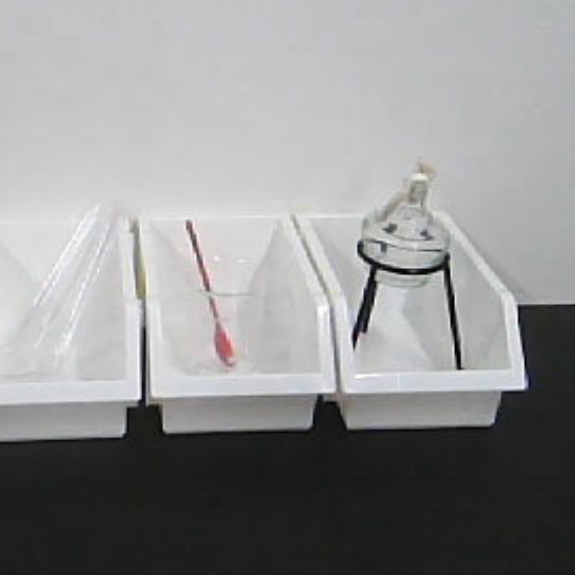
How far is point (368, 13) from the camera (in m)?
0.97
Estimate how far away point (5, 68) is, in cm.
96.6
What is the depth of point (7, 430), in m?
0.87
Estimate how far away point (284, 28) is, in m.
0.96
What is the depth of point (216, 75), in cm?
98.2
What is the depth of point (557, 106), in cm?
102.2
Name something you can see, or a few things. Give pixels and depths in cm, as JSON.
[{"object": "clear glass tubes", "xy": [56, 284], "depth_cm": 103.0}, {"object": "red glass dropper", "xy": [223, 339], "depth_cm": 98.5}, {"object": "black metal tripod stand", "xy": [364, 311], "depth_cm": 105.3}, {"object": "small beaker in bin", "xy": [227, 318], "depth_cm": 99.4}]
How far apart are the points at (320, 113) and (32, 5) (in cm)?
28.9
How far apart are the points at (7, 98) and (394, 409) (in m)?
0.45
